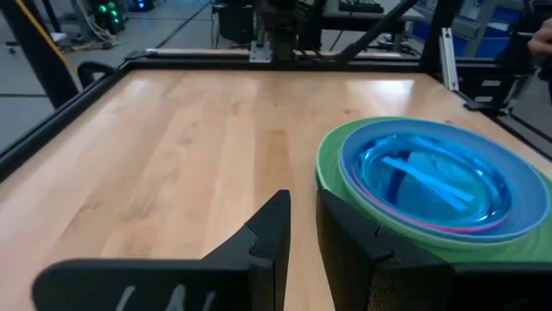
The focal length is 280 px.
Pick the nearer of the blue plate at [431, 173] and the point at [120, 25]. the blue plate at [431, 173]
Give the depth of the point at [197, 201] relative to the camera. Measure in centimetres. 31.4 cm
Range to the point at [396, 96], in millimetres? 574 mm
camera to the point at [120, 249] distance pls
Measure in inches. 10.3 in
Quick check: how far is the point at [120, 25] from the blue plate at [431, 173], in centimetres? 494.8 cm
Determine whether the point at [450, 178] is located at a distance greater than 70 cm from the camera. nope
